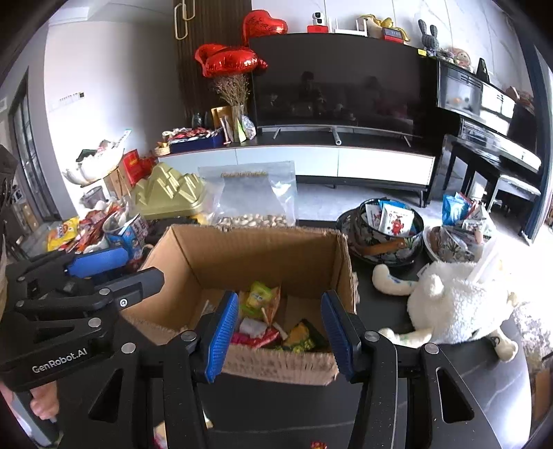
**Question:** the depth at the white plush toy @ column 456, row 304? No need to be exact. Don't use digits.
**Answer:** twenty-one centimetres

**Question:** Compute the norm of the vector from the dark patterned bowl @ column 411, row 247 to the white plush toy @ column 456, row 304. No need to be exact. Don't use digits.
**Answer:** seventeen centimetres

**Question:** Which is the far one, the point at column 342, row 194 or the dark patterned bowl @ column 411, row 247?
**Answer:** the point at column 342, row 194

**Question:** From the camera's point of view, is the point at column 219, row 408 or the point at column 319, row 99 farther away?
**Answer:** the point at column 319, row 99

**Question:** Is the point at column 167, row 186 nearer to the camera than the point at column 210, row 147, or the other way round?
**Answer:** the point at column 167, row 186

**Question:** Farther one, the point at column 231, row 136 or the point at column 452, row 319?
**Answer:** the point at column 231, row 136

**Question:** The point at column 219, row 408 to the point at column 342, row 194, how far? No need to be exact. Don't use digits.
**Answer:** one hundred forty centimetres

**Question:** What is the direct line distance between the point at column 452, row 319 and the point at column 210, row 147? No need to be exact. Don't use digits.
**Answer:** one hundred forty-five centimetres

